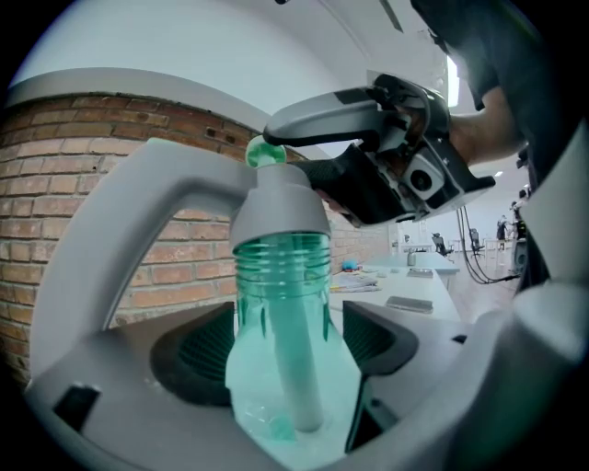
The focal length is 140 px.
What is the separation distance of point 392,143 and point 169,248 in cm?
48.7

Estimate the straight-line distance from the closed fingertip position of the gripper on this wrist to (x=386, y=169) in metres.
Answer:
0.15

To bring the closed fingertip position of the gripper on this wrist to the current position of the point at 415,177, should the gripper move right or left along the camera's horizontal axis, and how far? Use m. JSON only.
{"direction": "right", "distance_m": 0.106}

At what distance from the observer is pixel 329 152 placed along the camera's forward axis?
65.1 cm

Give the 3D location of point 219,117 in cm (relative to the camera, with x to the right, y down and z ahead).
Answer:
(-27.8, -44.9, 39.3)

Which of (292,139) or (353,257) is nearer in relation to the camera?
(292,139)

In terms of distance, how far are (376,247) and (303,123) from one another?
1.99 metres

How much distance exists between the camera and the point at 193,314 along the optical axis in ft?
0.15

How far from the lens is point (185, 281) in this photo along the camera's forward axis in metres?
0.32

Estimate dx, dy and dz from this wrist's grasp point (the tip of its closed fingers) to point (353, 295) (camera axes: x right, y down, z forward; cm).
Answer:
(24.1, 19.2, 41.2)

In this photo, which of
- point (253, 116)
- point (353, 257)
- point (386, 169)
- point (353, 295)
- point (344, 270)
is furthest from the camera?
point (353, 257)

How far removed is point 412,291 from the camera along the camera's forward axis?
450 mm

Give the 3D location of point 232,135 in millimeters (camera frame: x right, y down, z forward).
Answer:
(-231, -382, 437)

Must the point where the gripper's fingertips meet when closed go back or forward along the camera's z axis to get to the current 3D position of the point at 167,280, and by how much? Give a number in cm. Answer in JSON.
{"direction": "forward", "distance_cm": 17.7}

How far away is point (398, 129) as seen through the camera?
9.4cm

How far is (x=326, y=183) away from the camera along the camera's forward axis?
0.13 m

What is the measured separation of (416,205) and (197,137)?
0.58 metres

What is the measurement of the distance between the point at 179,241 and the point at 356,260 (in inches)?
48.22

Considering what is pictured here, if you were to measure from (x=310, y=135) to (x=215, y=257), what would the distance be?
41.2cm

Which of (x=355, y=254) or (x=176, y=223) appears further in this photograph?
(x=355, y=254)

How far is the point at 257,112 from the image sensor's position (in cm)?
37.5

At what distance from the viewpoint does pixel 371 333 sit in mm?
44

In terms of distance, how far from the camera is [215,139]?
1.294 feet

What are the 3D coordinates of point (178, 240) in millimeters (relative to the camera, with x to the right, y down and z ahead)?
(-315, 12, 318)

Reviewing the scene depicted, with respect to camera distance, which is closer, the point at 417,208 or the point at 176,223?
the point at 417,208

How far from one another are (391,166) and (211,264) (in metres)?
0.46

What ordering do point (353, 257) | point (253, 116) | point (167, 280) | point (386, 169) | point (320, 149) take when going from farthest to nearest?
point (353, 257)
point (320, 149)
point (253, 116)
point (167, 280)
point (386, 169)
